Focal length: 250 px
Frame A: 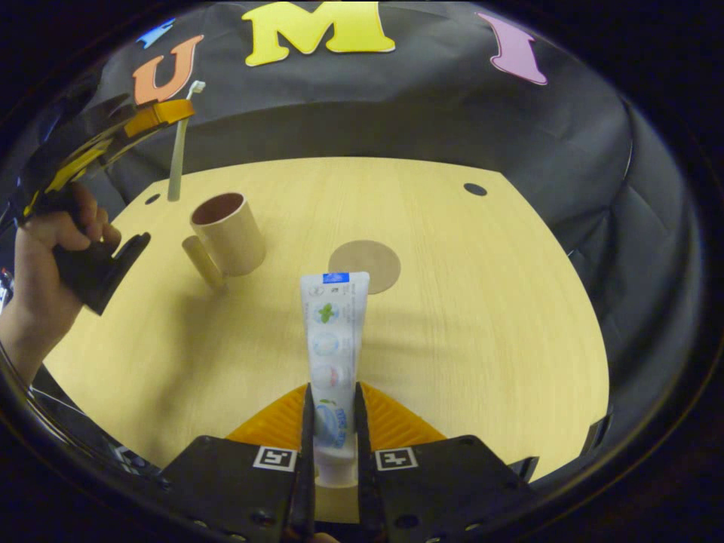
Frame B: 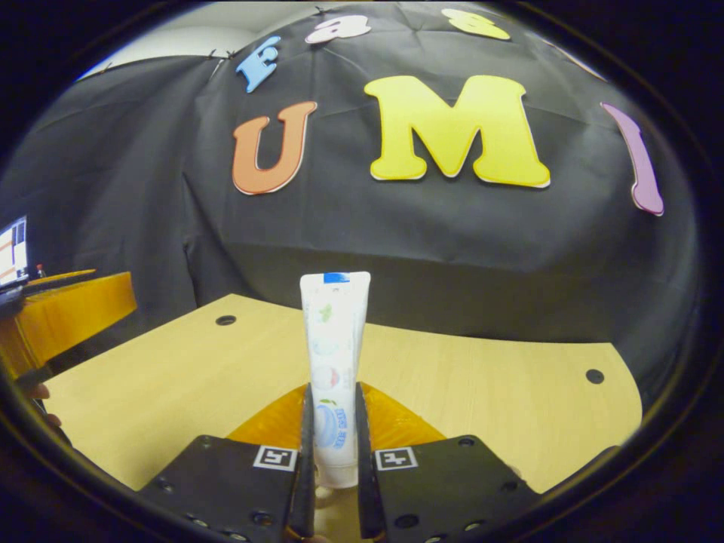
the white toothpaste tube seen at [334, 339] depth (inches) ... 4.5
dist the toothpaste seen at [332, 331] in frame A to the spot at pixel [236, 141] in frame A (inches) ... 26.0
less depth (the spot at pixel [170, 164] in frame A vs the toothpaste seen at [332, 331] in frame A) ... toothpaste seen at [332, 331] in frame A
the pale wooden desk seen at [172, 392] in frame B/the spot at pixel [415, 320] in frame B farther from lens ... spot at pixel [415, 320] in frame B
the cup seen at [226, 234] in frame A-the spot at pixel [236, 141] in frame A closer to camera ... cup seen at [226, 234] in frame A
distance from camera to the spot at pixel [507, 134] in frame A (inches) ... 17.3
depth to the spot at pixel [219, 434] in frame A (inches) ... 6.1
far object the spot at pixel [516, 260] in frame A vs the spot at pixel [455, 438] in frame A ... spot at pixel [516, 260] in frame A
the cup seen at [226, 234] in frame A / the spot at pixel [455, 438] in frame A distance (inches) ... 11.2
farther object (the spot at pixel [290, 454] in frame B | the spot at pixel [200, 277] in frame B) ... spot at pixel [200, 277] in frame B
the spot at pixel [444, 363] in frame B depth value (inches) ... 14.5
